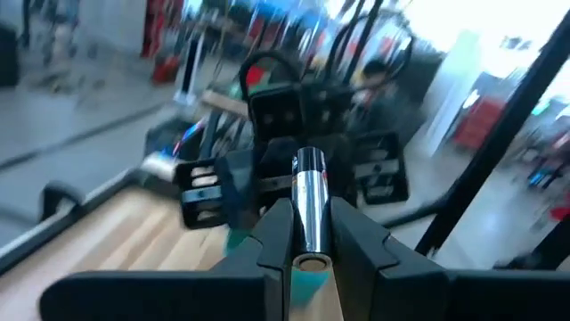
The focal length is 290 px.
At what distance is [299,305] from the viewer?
54.7 centimetres

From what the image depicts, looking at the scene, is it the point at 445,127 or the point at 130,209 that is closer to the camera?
the point at 130,209

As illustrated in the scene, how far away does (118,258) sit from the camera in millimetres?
511

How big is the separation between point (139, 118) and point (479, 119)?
15.918 ft

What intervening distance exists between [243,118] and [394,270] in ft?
5.398

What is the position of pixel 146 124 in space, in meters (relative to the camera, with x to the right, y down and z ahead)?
(-1.528, -0.419, 3.130)

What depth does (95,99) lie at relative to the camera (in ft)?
10.657

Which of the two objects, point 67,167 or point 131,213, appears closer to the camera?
point 131,213

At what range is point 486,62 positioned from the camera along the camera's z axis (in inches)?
164.42

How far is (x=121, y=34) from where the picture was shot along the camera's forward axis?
4149 mm

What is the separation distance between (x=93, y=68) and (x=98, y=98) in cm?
115.4

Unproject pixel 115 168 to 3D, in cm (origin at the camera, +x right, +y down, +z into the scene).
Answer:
(-134.5, 4.8, 224.8)

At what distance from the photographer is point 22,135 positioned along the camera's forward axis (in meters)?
2.243

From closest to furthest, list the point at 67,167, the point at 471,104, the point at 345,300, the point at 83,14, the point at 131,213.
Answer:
the point at 345,300
the point at 131,213
the point at 67,167
the point at 83,14
the point at 471,104

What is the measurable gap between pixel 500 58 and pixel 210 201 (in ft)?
17.089

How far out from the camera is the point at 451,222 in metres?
0.633

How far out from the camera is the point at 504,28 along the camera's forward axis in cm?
395.1

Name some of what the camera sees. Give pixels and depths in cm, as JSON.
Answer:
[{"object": "smooth silvery cylindrical battery", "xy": [310, 201], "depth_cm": 9.7}]
